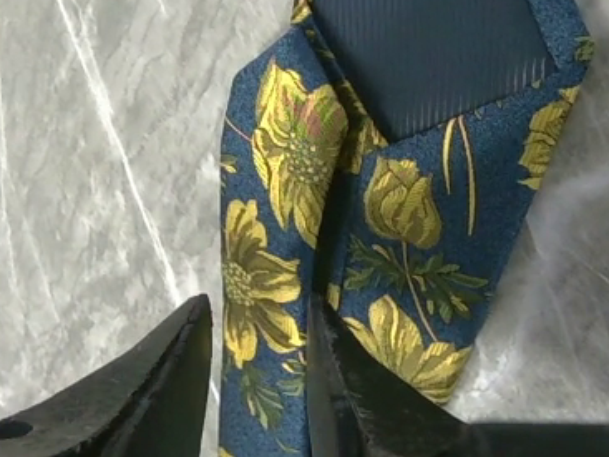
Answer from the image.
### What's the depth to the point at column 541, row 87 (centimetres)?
The camera is 13 centimetres from the point at column 541, row 87.

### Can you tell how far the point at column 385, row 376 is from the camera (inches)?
Maybe 4 inches.

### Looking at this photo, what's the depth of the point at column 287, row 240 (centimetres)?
It's 16 centimetres away.

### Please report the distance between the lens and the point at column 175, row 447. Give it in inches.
Estimated at 4 inches.

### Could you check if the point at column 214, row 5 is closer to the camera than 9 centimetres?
Nope.

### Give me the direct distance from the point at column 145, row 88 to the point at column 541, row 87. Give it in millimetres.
It comes to 121 millimetres.

